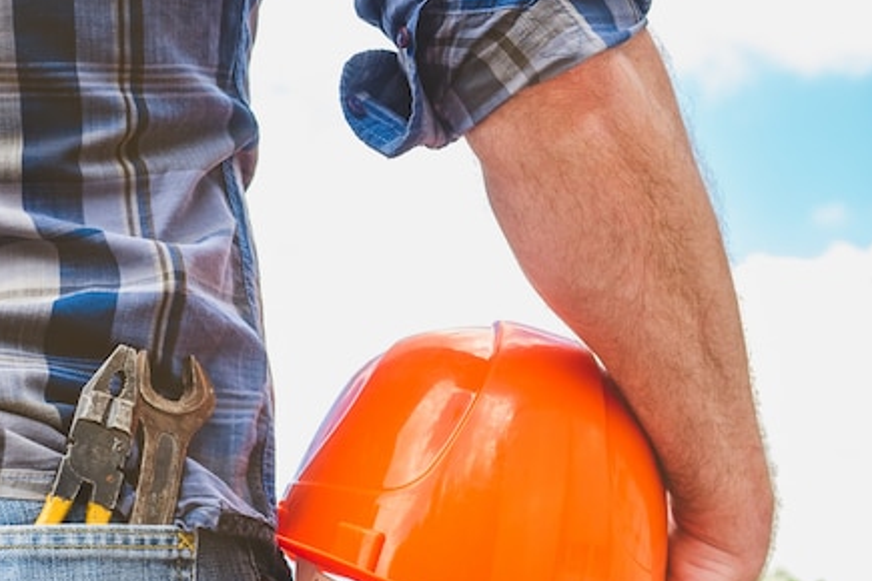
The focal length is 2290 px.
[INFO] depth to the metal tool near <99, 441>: 1.009 m
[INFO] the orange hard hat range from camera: 1.148 m
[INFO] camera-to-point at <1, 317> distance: 1.011 m
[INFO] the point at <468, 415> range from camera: 1.176 m
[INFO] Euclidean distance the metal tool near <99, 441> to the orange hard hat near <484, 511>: 0.229 m
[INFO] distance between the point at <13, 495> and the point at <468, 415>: 0.272 m
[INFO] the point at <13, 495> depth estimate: 1.006 m
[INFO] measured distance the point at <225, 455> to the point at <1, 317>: 0.125 m
